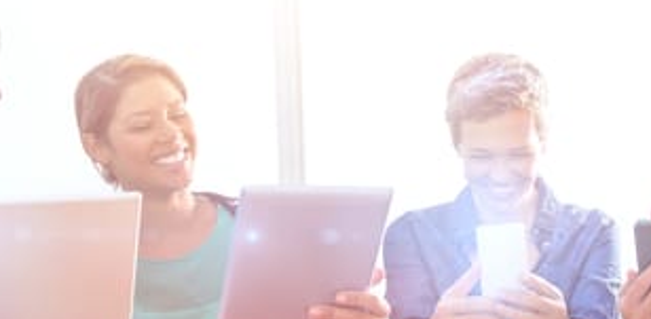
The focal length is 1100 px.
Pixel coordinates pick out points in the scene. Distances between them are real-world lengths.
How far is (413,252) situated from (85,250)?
1211 mm

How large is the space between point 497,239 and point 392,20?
6.23ft

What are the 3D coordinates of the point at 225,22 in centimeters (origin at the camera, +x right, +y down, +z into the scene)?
(-33, -46, 376)

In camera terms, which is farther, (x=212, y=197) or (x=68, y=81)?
(x=68, y=81)

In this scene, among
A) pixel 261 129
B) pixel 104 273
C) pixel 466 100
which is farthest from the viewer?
pixel 261 129

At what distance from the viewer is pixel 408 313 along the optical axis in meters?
2.69

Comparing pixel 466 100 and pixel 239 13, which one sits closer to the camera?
pixel 466 100

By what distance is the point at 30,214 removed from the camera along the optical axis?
5.54 ft

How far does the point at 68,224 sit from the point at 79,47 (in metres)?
2.21

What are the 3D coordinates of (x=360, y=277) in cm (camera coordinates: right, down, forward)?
(7, 22, 204)

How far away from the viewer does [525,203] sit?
2768 millimetres

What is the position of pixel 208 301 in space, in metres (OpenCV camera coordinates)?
(-0.28, 0.35, 2.76)

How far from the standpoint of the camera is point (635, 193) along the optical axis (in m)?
3.65

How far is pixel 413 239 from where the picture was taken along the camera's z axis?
9.14 ft

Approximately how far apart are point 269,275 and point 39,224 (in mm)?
453

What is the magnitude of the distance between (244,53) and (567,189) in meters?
1.18

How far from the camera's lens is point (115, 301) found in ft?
5.74

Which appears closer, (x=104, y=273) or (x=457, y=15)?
(x=104, y=273)

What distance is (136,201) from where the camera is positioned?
5.65 ft

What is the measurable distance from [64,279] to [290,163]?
6.50 ft

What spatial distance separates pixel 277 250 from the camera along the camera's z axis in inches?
77.4

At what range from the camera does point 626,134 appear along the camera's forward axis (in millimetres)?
3693

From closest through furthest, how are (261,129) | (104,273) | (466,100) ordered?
(104,273)
(466,100)
(261,129)
